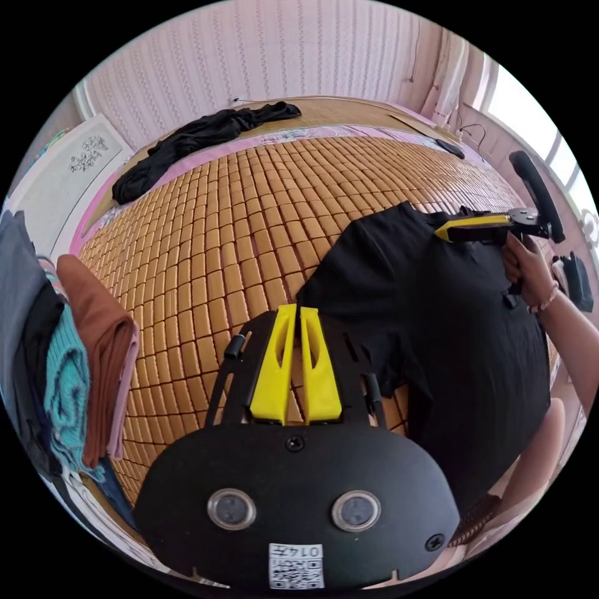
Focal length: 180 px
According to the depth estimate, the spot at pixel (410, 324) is twenty centimetres from the camera.
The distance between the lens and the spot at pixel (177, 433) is sixteen centimetres.
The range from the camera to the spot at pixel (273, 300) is twenty-two centimetres.
